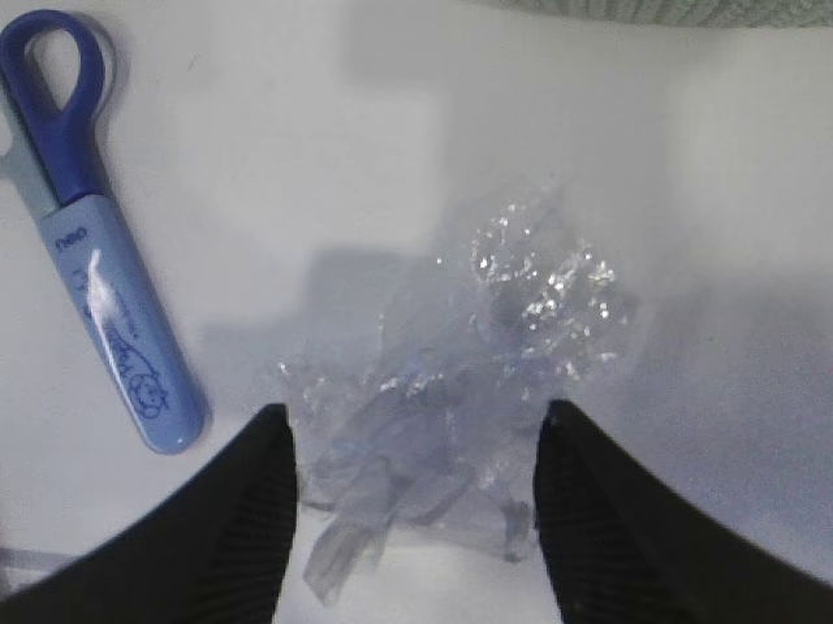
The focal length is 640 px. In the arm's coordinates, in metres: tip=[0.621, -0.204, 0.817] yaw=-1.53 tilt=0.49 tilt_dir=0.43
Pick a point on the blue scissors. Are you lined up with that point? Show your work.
Blue scissors: pixel (98, 248)
Spot straight below the gripper: (427, 404)
Gap right in the picture ≈ -0.085 m
Gap up in the picture ≈ 0.036 m
Picture right, in the arm's axes = (cos(yaw), sin(yaw)) = (cos(-1.53), sin(-1.53)) = (0.041, -0.999)
Picture up, in the arm's axes = (-sin(yaw), cos(yaw)) = (0.999, 0.041)
Move = gap right × picture right + gap up × picture up = -0.085 × (0.041, -0.999) + 0.036 × (0.999, 0.041) = (0.032, 0.086) m
New position = tip + move = (0.621, -0.204) + (0.032, 0.086) = (0.653, -0.118) m
Distance to move = √(0.032² + 0.086²) = 0.092 m
Lined up (within 0.02 m)? 0.092 ≥ 0.02, so no
